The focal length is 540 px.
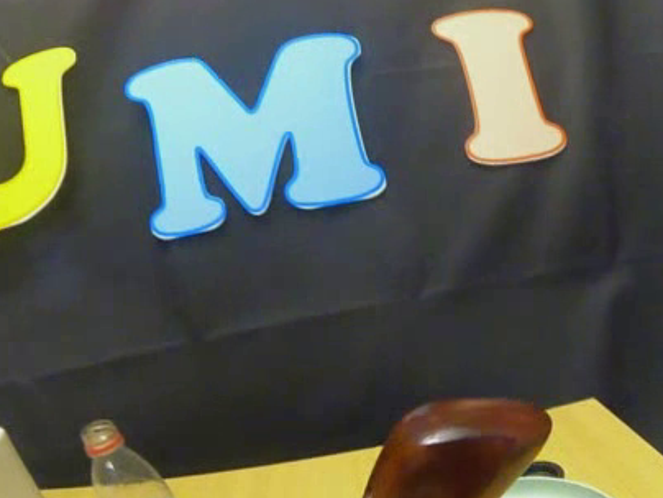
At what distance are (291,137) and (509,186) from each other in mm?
319

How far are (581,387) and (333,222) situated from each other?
1.539ft

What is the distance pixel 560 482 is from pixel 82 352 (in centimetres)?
67.9

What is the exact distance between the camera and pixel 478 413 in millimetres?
82

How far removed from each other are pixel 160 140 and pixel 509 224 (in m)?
0.519

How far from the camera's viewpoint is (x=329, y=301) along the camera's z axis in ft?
2.406

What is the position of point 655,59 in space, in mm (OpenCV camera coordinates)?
(502, -375, 689)

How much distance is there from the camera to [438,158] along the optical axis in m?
0.736

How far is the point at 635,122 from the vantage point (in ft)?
2.291

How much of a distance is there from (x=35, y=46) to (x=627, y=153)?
958 mm

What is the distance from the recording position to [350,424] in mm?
732

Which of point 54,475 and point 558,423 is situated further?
point 54,475

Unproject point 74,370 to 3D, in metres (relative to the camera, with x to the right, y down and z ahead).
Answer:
(-0.402, 0.195, 0.730)

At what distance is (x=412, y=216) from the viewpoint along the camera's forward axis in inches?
28.93

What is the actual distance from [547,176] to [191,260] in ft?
1.736

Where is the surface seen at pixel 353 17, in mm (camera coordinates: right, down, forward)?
(25, -406, 740)

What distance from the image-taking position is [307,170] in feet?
2.414

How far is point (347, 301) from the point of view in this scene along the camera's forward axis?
2.405 ft

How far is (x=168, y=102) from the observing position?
2.398ft

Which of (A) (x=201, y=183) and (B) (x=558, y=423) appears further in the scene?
(A) (x=201, y=183)
